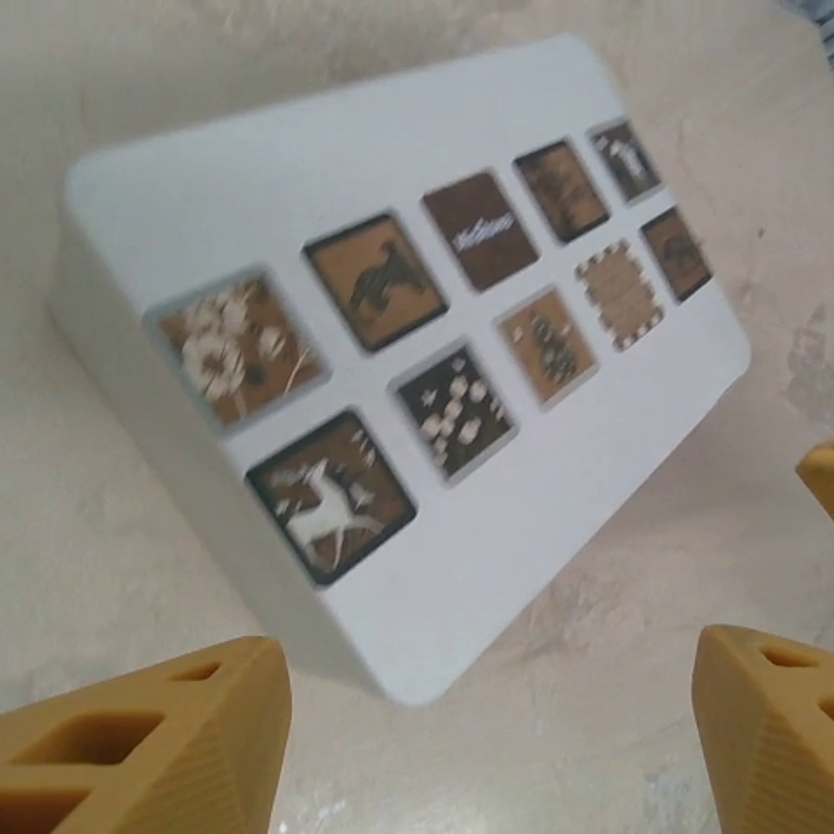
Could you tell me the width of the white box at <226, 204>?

0.247 meters

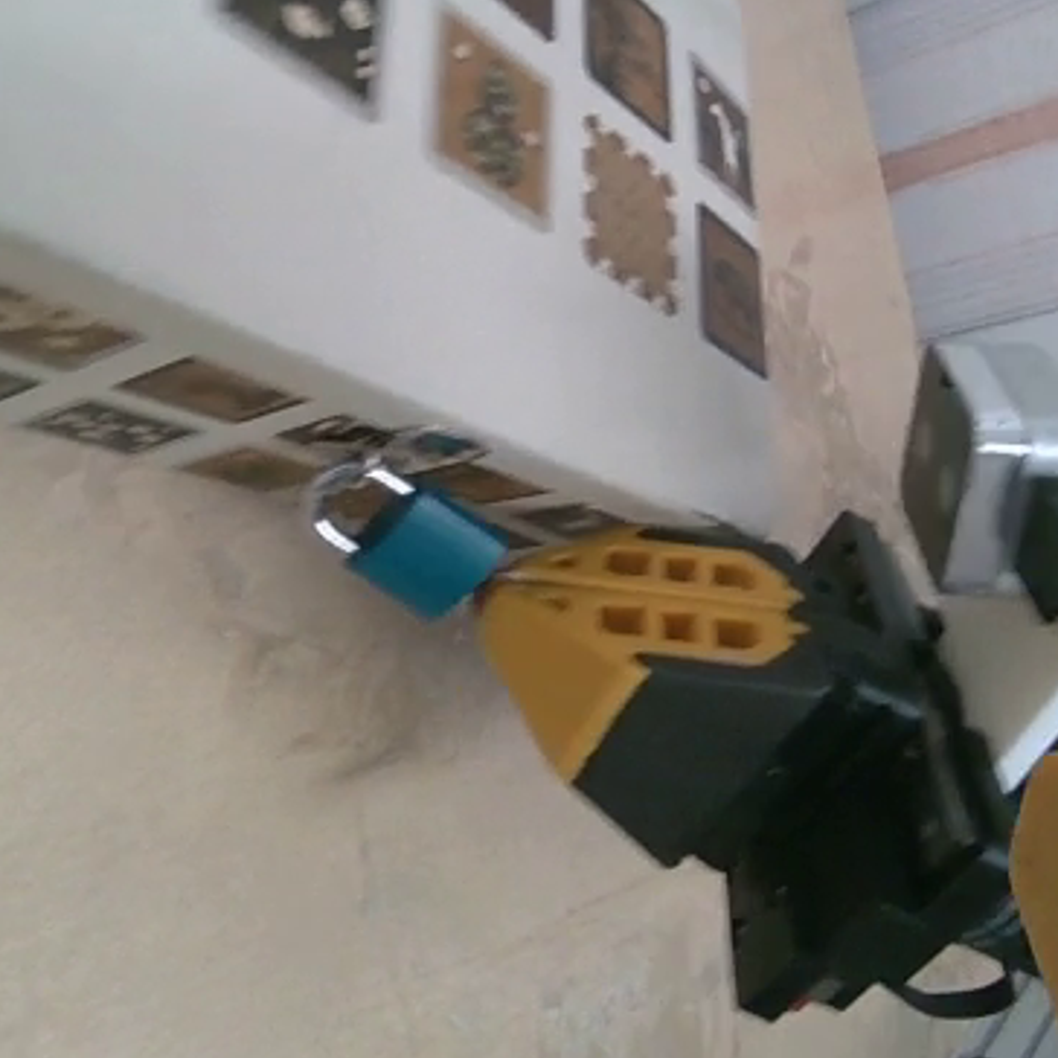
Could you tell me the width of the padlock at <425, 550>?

0.023 meters

